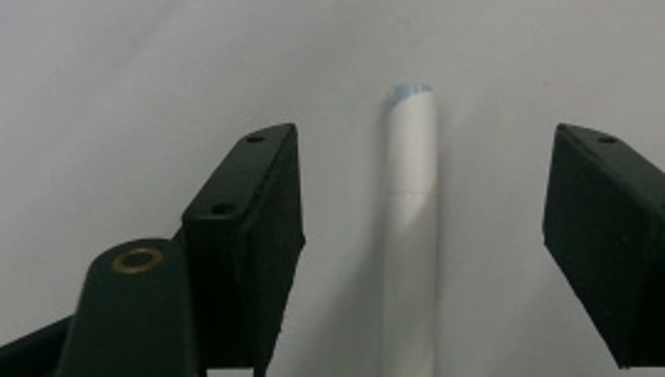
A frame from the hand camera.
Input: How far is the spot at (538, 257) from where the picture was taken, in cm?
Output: I'd estimate 13.6 cm.
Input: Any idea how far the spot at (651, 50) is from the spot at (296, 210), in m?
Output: About 0.112 m apart.
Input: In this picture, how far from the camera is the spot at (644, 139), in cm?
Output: About 13.9 cm from the camera.
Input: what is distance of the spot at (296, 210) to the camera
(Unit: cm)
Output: I'd estimate 10.7 cm.
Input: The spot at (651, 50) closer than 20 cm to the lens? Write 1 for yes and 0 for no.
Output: 1
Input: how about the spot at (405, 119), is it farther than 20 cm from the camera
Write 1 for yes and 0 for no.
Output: 0
